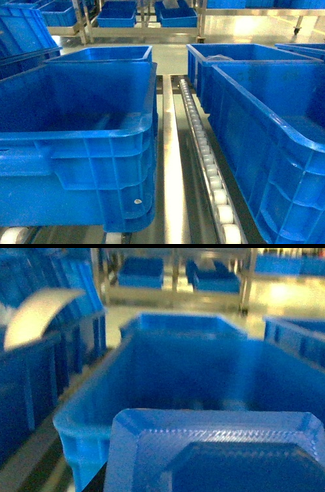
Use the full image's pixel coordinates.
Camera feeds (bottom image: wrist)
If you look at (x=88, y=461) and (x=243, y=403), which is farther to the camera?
(x=243, y=403)

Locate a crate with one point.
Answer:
(224,377)

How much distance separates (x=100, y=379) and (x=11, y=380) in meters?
0.183

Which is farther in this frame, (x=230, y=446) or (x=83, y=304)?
(x=83, y=304)

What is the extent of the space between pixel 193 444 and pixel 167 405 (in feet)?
1.821

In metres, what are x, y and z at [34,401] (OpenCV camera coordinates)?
(-0.230, 0.057, 0.484)

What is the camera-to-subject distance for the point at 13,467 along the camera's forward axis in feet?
1.317

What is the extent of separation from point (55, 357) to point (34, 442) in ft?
0.635

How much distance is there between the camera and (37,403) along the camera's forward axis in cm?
49.9

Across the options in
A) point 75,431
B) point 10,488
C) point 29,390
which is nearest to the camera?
point 75,431

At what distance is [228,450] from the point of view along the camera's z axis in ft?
0.217

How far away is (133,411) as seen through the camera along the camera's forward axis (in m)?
0.074

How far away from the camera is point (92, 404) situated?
293 millimetres

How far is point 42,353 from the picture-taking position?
51.4 cm

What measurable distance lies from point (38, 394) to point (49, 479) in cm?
17.4

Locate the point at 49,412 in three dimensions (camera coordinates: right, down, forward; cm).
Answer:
(-23.1, 8.8, 54.7)

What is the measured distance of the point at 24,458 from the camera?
1.373ft

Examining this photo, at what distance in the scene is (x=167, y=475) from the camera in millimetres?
59
